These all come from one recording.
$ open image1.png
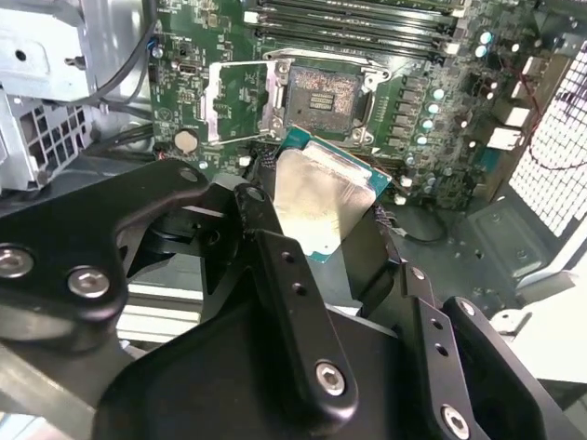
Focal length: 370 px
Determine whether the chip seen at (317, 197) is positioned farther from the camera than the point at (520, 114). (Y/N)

N

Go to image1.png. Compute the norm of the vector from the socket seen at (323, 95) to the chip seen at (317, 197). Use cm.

18.2

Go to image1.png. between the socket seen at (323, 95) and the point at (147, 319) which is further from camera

socket seen at (323, 95)

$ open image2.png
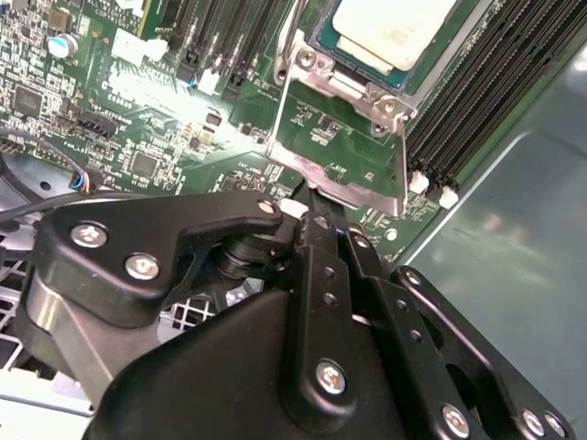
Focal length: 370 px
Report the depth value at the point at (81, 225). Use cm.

7.1

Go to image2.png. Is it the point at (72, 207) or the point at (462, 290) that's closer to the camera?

point at (72, 207)

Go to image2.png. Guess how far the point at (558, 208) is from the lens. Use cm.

16.4

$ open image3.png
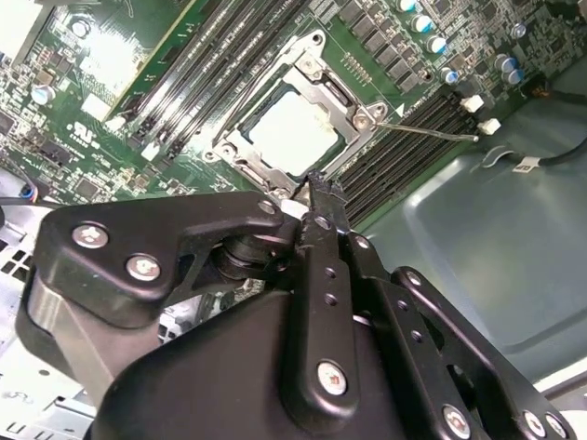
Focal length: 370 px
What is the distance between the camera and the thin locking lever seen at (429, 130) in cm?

22.7

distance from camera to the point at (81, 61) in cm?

19.8

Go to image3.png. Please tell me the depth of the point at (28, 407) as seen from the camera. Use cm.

23.4

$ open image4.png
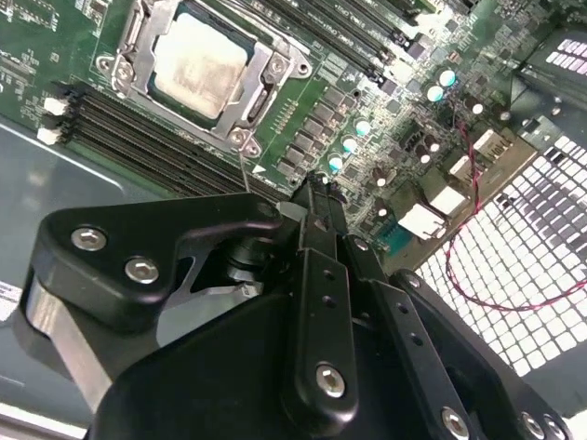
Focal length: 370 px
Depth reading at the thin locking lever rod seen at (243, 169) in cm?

22.9

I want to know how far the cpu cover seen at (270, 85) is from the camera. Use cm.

20.0

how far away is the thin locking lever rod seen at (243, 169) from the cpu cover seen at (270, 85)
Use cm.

5.4

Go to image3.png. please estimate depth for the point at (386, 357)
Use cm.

8.1

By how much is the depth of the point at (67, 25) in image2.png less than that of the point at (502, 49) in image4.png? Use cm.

3.1

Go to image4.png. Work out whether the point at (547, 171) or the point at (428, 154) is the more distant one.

point at (428, 154)

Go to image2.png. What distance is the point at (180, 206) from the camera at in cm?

9.4

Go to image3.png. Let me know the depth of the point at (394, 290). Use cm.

9.9

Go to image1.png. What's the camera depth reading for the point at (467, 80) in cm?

29.5

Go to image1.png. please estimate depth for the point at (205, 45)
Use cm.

28.5

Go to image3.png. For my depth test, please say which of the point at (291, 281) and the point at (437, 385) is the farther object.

point at (291, 281)

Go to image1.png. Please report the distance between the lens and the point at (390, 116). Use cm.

31.4

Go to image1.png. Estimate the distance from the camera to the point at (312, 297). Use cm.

7.8

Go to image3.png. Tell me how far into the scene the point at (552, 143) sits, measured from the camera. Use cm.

19.7

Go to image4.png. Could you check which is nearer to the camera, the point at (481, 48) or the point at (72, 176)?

point at (481, 48)

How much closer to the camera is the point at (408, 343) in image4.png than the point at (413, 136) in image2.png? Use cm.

11.1

